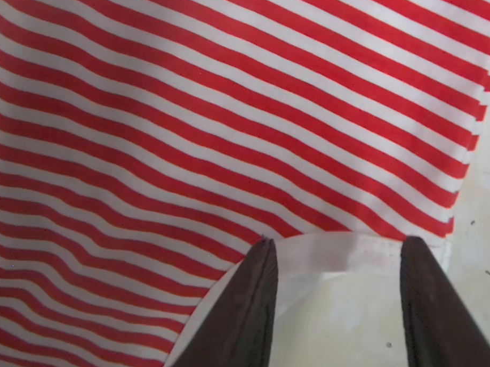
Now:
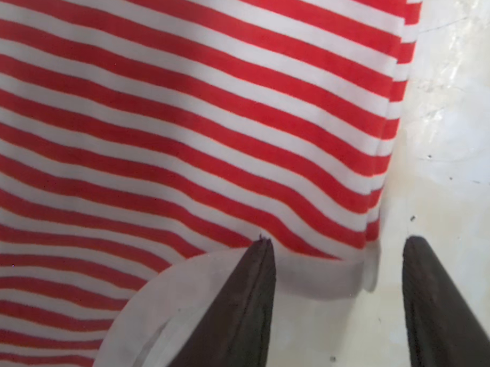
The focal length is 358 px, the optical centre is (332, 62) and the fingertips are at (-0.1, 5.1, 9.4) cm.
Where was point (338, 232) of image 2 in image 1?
[426, 222]
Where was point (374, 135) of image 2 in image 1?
[462, 145]
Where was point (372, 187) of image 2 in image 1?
[456, 188]
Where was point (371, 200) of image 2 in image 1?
[453, 199]
